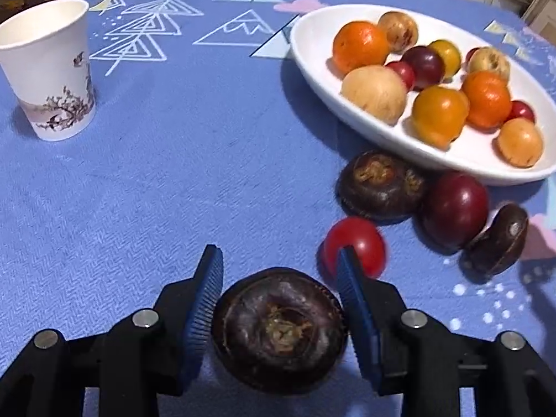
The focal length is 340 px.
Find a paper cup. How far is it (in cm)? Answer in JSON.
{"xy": [39, 47], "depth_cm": 15.0}
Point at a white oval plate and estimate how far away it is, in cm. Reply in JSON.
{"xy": [524, 89], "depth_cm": 27.3}
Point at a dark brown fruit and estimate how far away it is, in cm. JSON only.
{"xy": [278, 332], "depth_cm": 9.5}
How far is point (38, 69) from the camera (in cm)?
16.0
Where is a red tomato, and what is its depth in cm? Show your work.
Location: (355, 232)
Edges: (323, 245), (386, 248)
Size in pixels = √((386 − 323)² + (248 − 245)²) = 63 px
Actual size ≈ 2.8 cm
Depth = focal length × actual size ÷ size in pixels = 340 × 2.8 ÷ 63 = 15.1 cm
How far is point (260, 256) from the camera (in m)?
0.161
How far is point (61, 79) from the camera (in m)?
0.175
